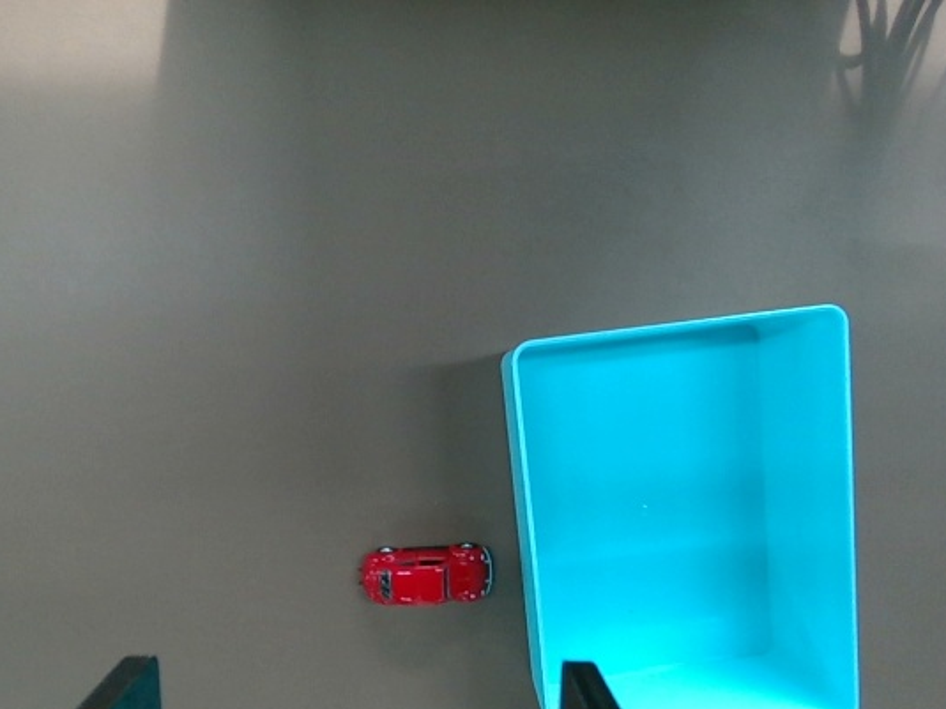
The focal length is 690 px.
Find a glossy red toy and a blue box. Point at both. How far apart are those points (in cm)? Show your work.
Glossy red toy: pixel (439, 573), depth ~ 54.7 cm
Blue box: pixel (679, 451), depth ~ 57.8 cm
Offset in the image plane ~ 22.7 cm
Depth offset = 57.8 - 54.7 = 3.1 cm
Distance = sqrt(offset in the image plane**2 + depth offset**2) = sqrt(22.7**2 + 3.1**2) = 22.9 cm
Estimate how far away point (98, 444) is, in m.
0.56
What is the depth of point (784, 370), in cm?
54.5
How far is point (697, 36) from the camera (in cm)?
53.8
